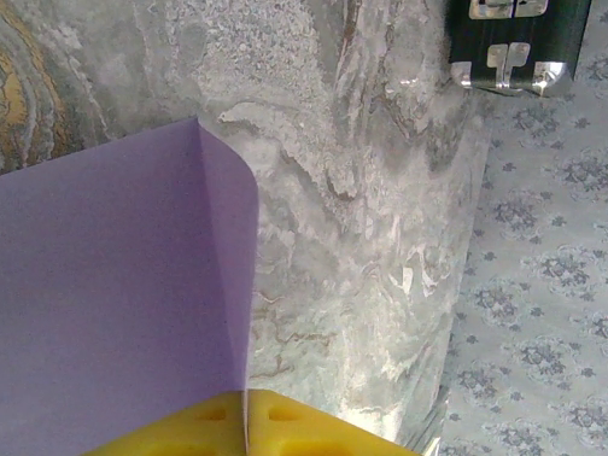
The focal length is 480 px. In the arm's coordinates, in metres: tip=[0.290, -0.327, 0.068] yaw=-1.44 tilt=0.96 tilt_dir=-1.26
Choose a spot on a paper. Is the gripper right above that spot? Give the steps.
Paper: pixel (40, 310)
Where the gripper would land: (86, 344)
Gap right in the picture ≈ -0.011 m
Gap up in the picture ≈ 0.013 m
Picture right, in the arm's axes = (cos(yaw), sin(yaw)) = (cos(-1.44), sin(-1.44)) = (0.130, -0.991)
Picture up, in the arm's axes = (-sin(yaw), cos(yaw)) = (0.991, 0.130)
Move = gap right * picture right + gap up * picture up = -0.011 * (0.130, -0.991) + 0.013 * (0.991, 0.130) = (0.011, 0.013) m
New position = tip + move = (0.290, -0.327) + (0.011, 0.013) = (0.301, -0.314) m
Length of the move = sqrt(0.011^2 + 0.013^2) = 0.017 m
Lined up (within 0.02 m)? 0.017 < 0.02, so yes
